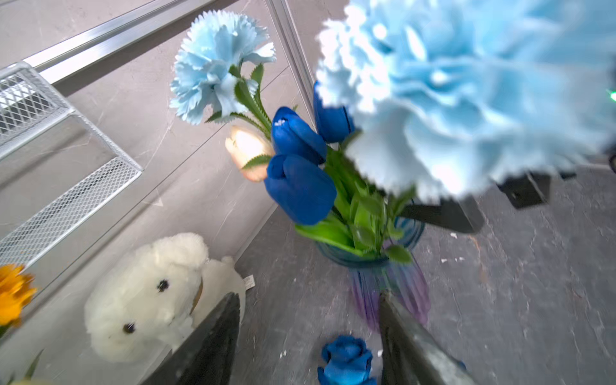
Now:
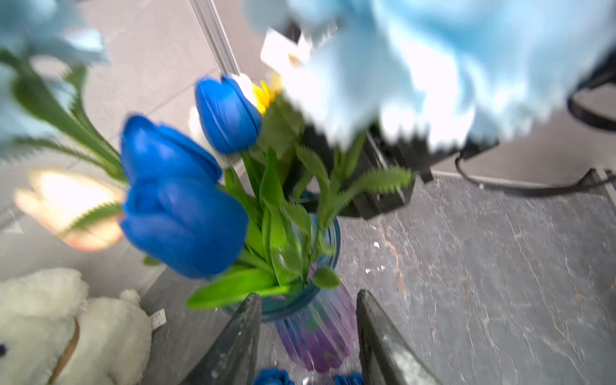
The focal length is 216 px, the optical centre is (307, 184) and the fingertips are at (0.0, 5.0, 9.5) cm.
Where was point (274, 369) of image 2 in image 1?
[351, 336]
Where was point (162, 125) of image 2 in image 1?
[292, 119]
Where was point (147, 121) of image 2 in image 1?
[286, 113]
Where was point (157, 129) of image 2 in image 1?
[289, 124]
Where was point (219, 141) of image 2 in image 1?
[326, 134]
